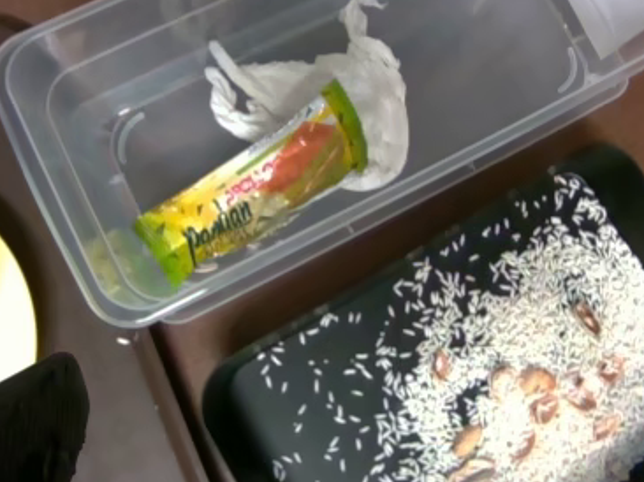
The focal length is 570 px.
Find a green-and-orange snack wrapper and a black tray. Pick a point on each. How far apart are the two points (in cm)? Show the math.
Green-and-orange snack wrapper: pixel (241, 203), depth ≈ 30.8 cm
Black tray: pixel (245, 421), depth ≈ 31.5 cm
Difference across the image ≈ 12.1 cm
Depth difference = 31.5 - 30.8 = 0.7 cm
Total distance = √(difference across the image² + depth difference²) = √(12.1² + 0.7²) = 12.1 cm
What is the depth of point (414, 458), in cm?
31.9
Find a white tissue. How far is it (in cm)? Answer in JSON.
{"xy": [280, 83], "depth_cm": 31.9}
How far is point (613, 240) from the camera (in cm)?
35.1
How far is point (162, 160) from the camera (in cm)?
33.3
